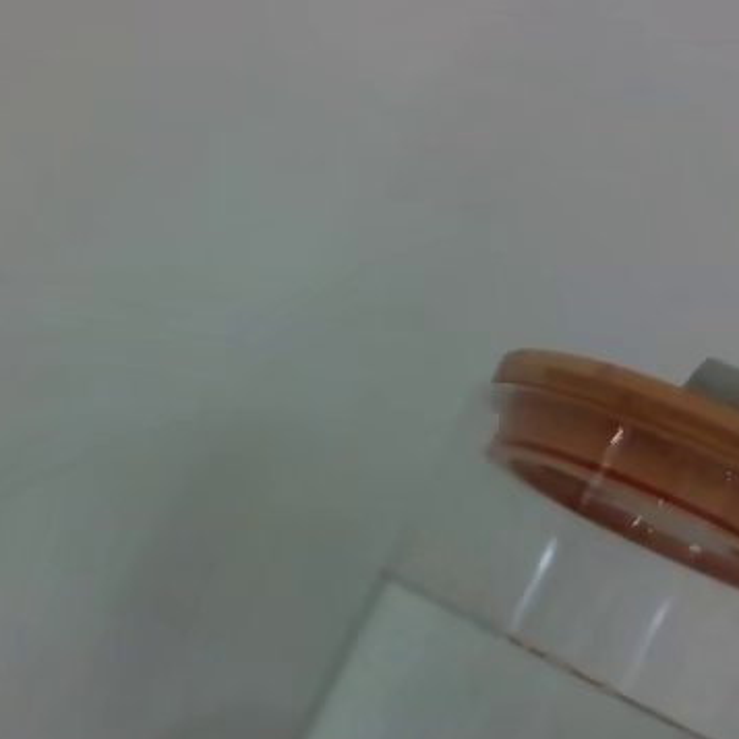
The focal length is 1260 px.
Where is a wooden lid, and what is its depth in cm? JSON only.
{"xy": [624, 446], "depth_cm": 37.6}
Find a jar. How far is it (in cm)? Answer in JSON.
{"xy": [619, 599], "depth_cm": 38.1}
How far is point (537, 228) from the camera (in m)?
0.548
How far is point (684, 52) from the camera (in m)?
0.551
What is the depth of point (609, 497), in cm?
38.0
